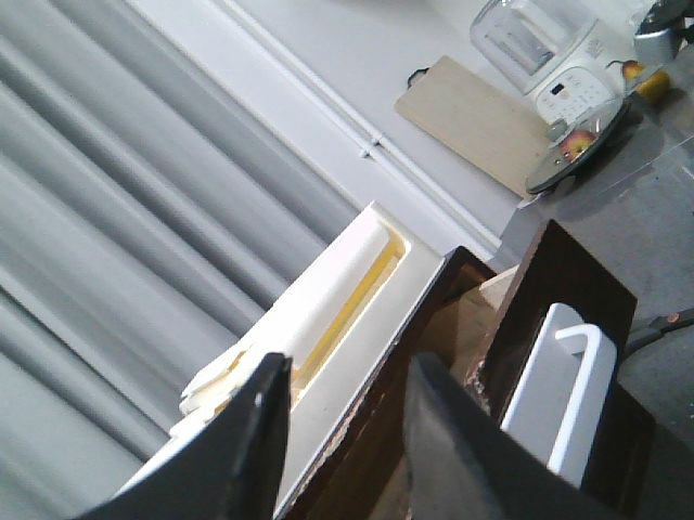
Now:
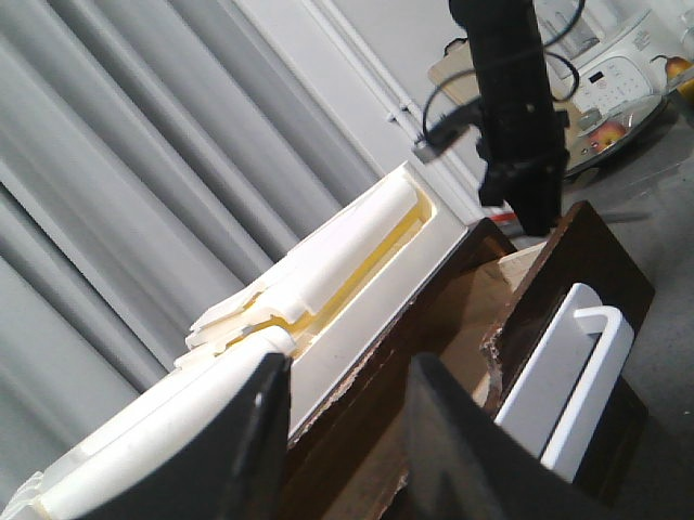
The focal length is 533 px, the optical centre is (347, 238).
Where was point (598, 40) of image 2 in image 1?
[552, 54]
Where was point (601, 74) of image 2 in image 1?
[561, 85]
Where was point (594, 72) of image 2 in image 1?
[555, 84]
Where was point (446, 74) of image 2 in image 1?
[412, 105]
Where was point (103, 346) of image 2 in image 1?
[101, 423]
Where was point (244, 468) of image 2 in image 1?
on the gripper
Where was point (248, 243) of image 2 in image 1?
[238, 296]
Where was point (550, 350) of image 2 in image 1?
[535, 376]
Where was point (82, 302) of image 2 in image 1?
[75, 381]
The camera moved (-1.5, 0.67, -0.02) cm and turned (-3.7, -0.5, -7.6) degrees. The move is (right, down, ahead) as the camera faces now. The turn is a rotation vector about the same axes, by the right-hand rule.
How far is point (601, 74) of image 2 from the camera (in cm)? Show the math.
In image 1: (561, 85)
Lens distortion: small
Corrected for the turn = (561, 85) rotated by (3.7, 0.5, 7.6) degrees = (592, 77)
Shift in x = 592 - 601 = -9 px, too small to triangulate
Estimated depth ~ 115.2 cm
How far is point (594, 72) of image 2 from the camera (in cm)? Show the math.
In image 1: (555, 84)
Lens distortion: small
Corrected for the turn = (555, 84) rotated by (3.7, 0.5, 7.6) degrees = (586, 76)
Shift in x = 586 - 594 = -8 px, too small to triangulate
Estimated depth ~ 116.1 cm
